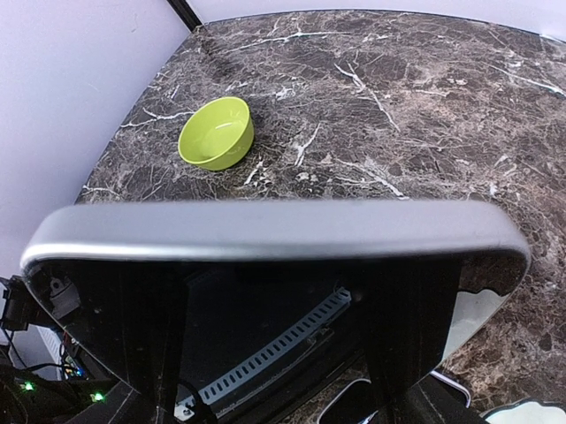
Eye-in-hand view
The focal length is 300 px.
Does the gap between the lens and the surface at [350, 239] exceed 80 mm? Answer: no
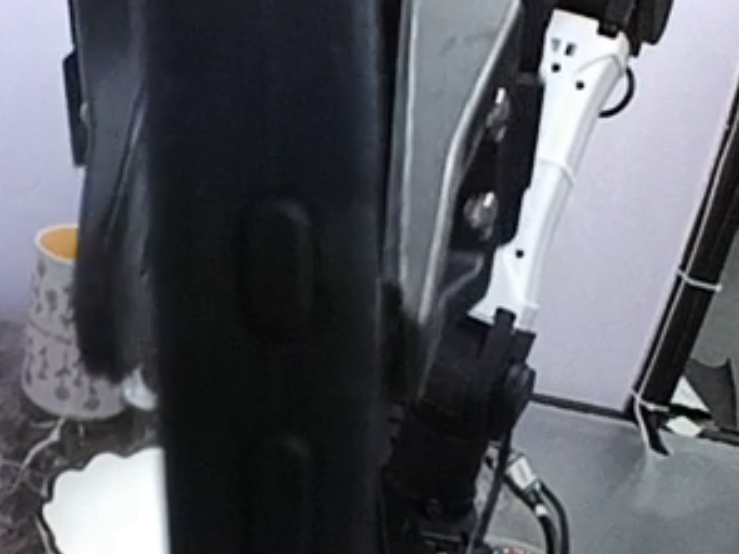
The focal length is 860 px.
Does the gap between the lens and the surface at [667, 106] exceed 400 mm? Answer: yes
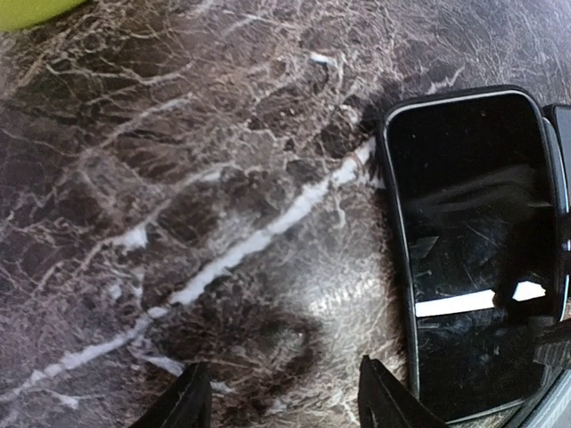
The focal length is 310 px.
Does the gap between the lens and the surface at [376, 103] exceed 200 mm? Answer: no
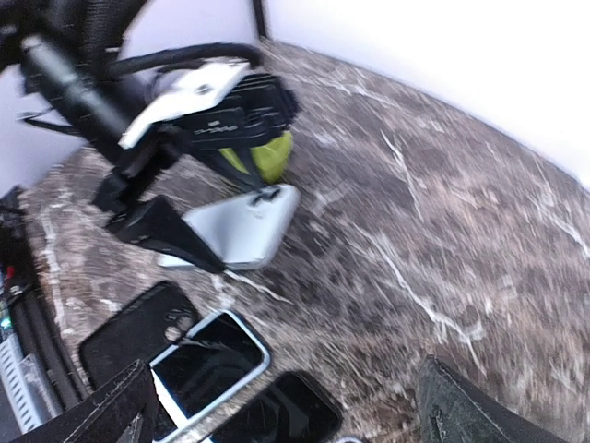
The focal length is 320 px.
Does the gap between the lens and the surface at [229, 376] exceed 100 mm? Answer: yes
